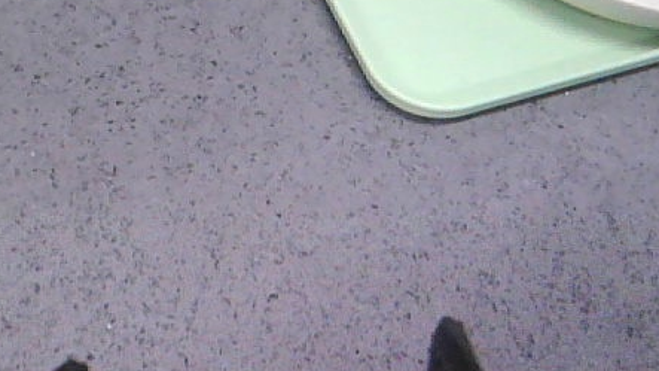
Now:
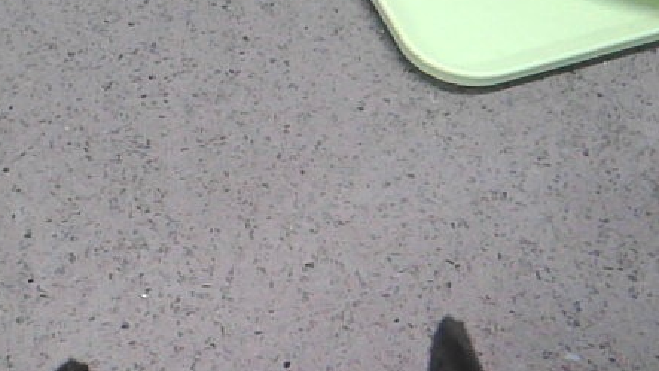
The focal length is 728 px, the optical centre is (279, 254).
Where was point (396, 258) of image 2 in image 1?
[358, 289]
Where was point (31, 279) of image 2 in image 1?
out of view
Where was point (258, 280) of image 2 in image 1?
[222, 312]
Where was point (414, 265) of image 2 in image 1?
[375, 297]
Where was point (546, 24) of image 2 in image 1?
[509, 53]
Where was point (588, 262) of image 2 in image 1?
[542, 295]
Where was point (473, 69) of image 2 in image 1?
[439, 99]
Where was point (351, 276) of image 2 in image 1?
[314, 307]
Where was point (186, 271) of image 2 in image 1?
[151, 303]
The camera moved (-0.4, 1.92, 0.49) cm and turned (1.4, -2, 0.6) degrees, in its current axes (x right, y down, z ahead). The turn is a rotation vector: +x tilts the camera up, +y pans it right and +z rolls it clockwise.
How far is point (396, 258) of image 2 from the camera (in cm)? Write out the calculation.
Same point in image 1: (358, 289)
Lens distortion: small
With the camera's turn undone = (358, 289) rotated by (-1.4, 2, -0.6) degrees = (384, 306)
Parallax in y = 306 - 258 = 48 px
Pixels from centre = 306 - 254 = 52 px
Depth = (focal length * move down - pixels from centre * move ahead) / parallax = (728 * 1.92 - 52 * 0.49) / 48 = (1397.76 - 25.48) / 48 = 1372.28 / 48 = 28.6 cm
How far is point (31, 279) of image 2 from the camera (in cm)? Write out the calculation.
Same point in image 1: out of view, so can't triangulate
Depth ≈ 27.1 cm
